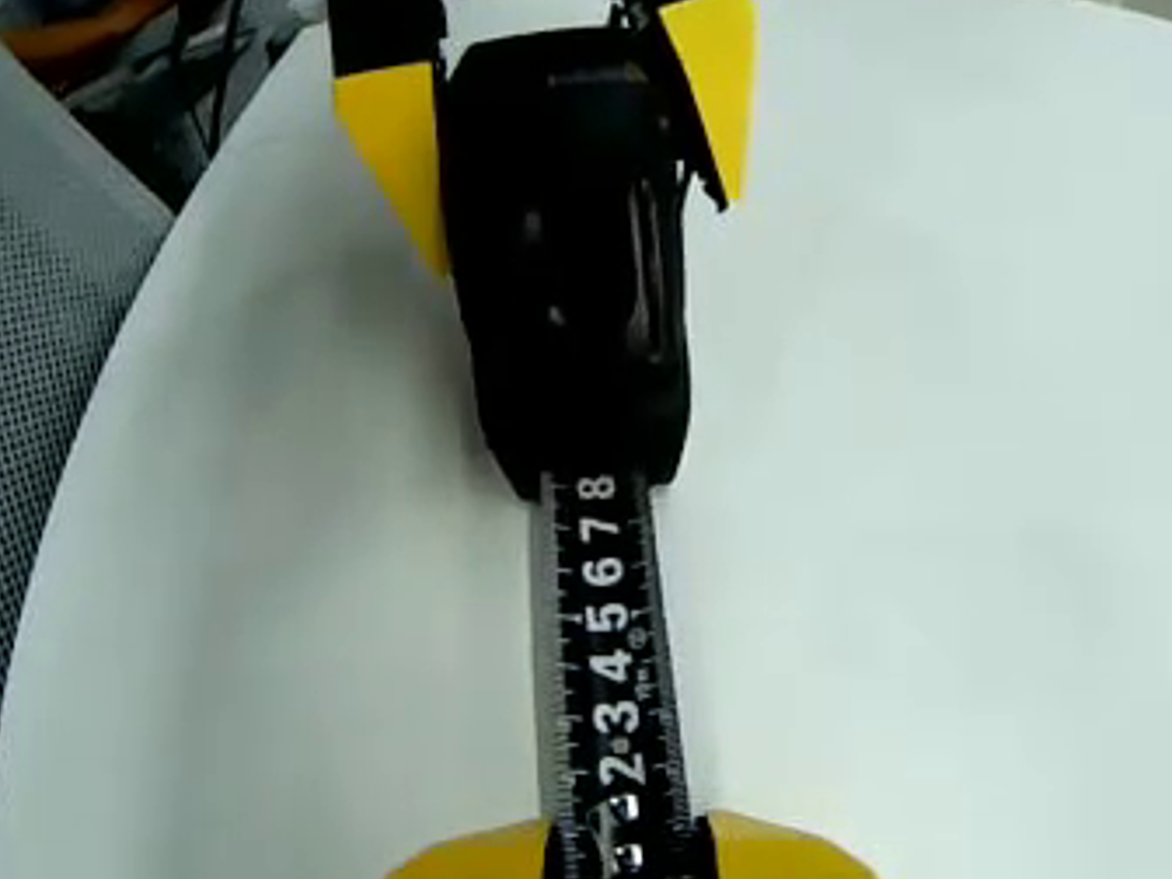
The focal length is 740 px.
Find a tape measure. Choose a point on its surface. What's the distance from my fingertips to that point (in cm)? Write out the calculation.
Where the fingertips would meet: at (662, 812), depth ≈ 12.5 cm
Tape measure: at (622, 817), depth ≈ 11.7 cm
Ahead = object depth - fingertip depth = 11.7 - 12.5 = -0.8 cm
Right of the fingertips ≈ -0.7 cm
Down from the fingertips ≈ -0.3 cm
Total distance = √(ahead² + right² + down²) = √((-0.8)² + (-0.7)² + (-0.3)²) = 1.1 cm
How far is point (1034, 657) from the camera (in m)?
0.144
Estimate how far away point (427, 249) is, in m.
0.145
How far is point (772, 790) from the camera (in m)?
0.133
